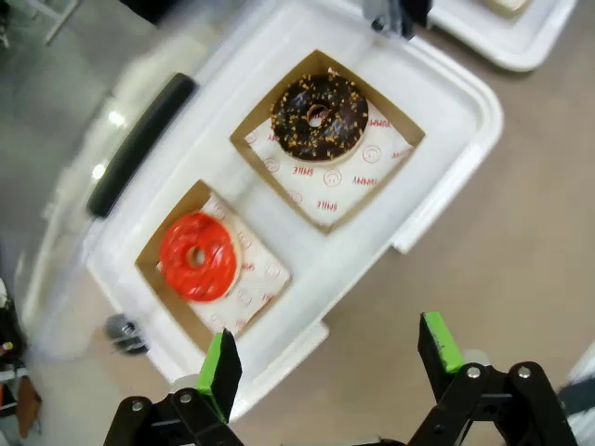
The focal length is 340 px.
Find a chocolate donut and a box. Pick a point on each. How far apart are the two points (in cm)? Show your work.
Chocolate donut: pixel (327, 141), depth ≈ 29.0 cm
Box: pixel (317, 62), depth ≈ 31.1 cm
Offset in the image plane ≈ 9.0 cm
Depth offset = 31.1 - 29.0 = 2.1 cm
Straight-line distance = sqrt(offset in the image plane^2 + depth offset^2) = sqrt(9.0^2 + 2.1^2) = 9.2 cm
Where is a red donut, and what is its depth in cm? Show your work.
Position in the image: (197, 234)
Opposite edges: (184, 216), (212, 300)
Span in the image = sqrt((212 - 184)^2 + (300 - 216)^2) = 89 px
Real span ≈ 9.0 cm
Depth = focal length * real span / span in the image = 340 * 9.0 / 89 = 34.4 cm
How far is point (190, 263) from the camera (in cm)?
33.3
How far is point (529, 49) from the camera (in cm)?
25.8
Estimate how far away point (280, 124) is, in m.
0.31
